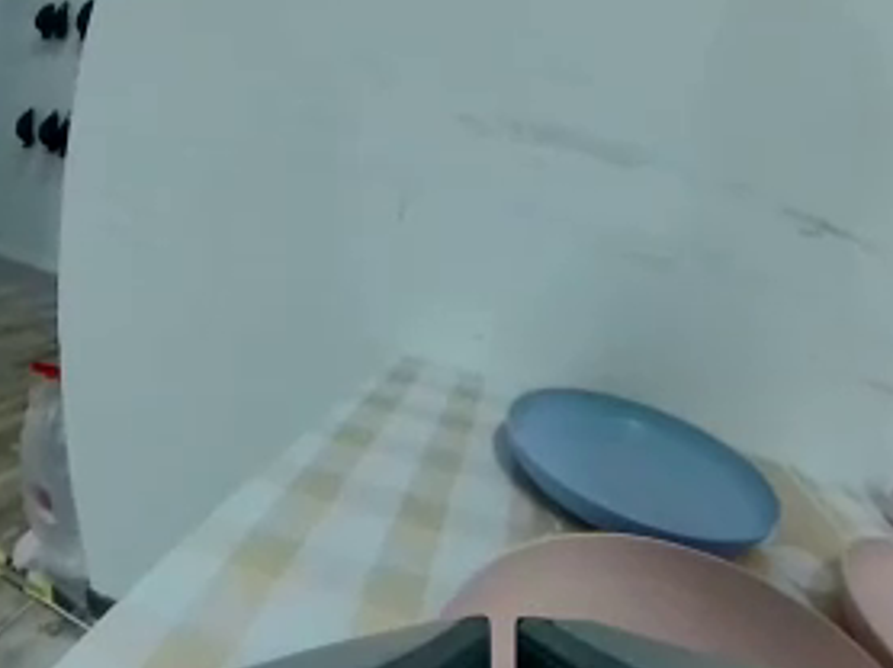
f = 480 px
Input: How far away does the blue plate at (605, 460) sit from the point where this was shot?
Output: about 42.6 cm
